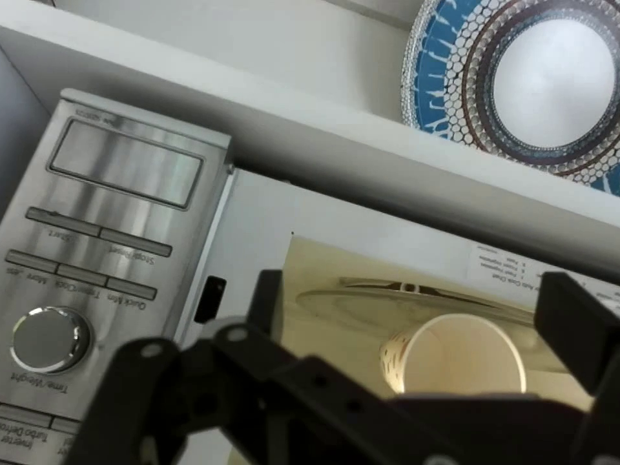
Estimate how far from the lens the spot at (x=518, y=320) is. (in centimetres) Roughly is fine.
31 centimeters.
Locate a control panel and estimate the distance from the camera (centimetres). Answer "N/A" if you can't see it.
(x=64, y=290), 21 centimeters
